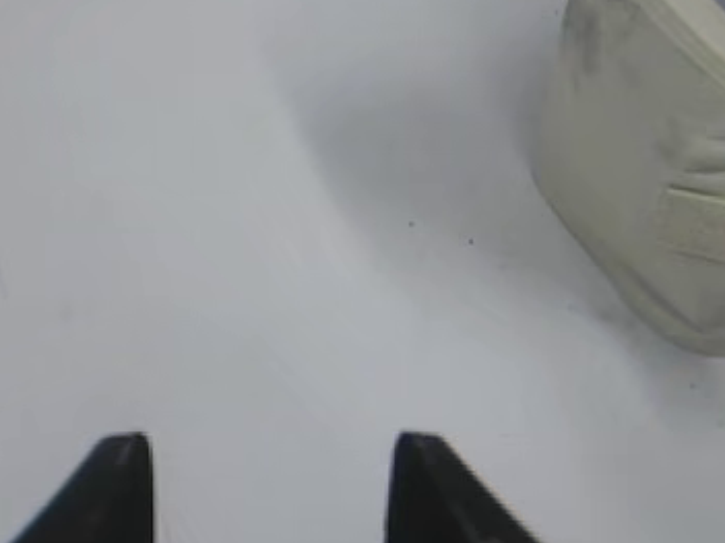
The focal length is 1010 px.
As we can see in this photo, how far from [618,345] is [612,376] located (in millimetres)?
16

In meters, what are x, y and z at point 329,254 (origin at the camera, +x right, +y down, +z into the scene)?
(-0.015, -0.008, 0.466)

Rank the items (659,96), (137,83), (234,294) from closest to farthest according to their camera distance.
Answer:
(659,96) < (234,294) < (137,83)

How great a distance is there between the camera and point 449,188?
49.7 cm

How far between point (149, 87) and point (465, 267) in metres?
0.20

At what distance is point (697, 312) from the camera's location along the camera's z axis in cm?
43.0

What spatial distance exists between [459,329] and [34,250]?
19.6 centimetres

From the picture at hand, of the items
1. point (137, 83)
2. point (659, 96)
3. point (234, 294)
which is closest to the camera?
point (659, 96)

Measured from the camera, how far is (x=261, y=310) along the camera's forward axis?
44.3cm

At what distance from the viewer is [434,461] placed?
0.11 m

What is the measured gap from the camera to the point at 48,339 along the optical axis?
0.43m

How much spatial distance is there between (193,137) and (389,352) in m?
0.16

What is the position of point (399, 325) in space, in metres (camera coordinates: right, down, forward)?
(0.016, 0.023, 0.443)

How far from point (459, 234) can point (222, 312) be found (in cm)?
11.8

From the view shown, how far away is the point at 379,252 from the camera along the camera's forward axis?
0.47 metres

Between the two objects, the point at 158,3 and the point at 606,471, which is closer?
the point at 606,471

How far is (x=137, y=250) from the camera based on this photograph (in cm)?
46.1

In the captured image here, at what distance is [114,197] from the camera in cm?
48.1

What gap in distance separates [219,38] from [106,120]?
3.50 inches

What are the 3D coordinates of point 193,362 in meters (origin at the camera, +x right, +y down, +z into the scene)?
(-0.071, 0.038, 0.424)

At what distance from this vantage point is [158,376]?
418 mm

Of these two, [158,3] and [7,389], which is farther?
[158,3]

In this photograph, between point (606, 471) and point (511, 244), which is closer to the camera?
point (606, 471)
